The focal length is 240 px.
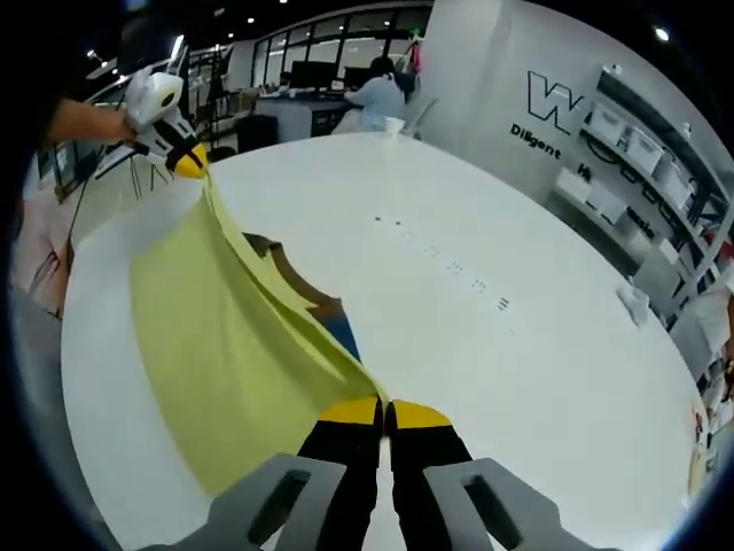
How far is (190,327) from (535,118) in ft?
8.53

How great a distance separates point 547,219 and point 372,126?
158.2cm

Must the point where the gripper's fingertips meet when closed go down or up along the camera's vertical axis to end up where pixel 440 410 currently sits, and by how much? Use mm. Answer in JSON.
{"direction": "down", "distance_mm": 56}

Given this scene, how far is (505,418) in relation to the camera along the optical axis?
195mm

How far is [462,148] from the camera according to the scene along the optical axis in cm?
208.0

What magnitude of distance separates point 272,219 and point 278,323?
0.657 feet

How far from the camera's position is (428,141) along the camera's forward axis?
2204mm

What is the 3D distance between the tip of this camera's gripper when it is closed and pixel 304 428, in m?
0.09

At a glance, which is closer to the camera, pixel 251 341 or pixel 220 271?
pixel 251 341

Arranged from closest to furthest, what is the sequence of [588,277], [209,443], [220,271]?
[209,443]
[220,271]
[588,277]

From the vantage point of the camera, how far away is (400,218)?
390 millimetres

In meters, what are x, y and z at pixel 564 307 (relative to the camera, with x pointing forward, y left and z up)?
(0.329, -0.315, -0.034)

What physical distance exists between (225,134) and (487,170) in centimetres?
389.2

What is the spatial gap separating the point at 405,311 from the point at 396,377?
0.254 feet

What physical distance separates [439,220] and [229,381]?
0.39 m

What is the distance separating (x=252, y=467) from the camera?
4.80 inches

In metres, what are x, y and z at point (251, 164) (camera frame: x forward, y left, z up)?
(0.465, 0.308, 0.291)

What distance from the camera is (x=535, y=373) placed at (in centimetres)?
23.5

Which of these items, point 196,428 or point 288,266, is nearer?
point 196,428

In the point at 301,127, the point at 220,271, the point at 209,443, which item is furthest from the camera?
the point at 301,127

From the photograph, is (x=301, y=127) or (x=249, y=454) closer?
(x=249, y=454)

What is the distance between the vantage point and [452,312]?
0.28 metres

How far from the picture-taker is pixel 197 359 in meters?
0.17

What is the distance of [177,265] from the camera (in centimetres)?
23.0

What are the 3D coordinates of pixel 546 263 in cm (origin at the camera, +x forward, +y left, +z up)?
(40.6, -33.3, 4.8)

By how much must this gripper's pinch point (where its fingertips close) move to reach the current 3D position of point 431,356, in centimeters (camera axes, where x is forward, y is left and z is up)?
(10.5, -3.9, -1.4)

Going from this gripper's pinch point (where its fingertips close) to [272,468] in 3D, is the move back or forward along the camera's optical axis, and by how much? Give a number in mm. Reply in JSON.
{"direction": "back", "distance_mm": 80}
